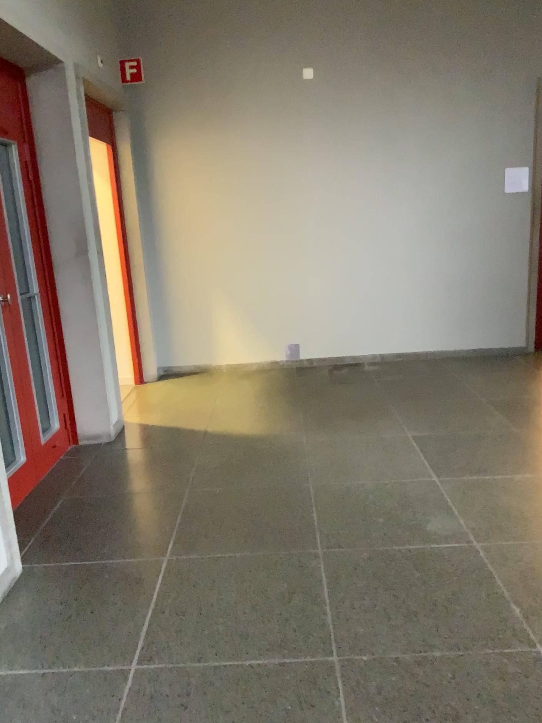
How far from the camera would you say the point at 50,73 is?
143 inches

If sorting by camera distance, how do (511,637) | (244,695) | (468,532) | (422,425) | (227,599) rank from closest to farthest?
(244,695) → (511,637) → (227,599) → (468,532) → (422,425)

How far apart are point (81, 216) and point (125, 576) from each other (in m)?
2.38

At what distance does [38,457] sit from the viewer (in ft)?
11.9

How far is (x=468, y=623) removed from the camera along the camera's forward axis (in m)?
2.21

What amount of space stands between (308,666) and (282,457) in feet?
5.84

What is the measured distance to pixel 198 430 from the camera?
168 inches

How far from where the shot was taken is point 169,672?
2050 millimetres

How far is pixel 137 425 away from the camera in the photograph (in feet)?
14.5

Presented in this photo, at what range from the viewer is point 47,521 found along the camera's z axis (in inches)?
123

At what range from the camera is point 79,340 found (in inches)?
161

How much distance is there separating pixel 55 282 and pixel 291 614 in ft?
8.58

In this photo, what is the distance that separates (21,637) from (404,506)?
1.80 metres

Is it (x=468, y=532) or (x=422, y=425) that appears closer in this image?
(x=468, y=532)

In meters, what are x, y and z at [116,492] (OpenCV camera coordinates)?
(-0.85, 0.72, 3.41)

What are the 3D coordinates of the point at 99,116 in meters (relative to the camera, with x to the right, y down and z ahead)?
(-1.35, -1.92, 4.81)

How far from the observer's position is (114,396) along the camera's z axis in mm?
4309

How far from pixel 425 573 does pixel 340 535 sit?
449mm

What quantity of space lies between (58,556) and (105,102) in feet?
11.8

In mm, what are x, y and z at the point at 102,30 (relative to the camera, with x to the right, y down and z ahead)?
(-1283, -2523, 4655)

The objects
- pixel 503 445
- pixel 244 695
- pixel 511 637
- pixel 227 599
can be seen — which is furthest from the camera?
pixel 503 445

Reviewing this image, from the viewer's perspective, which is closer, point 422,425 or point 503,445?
point 503,445
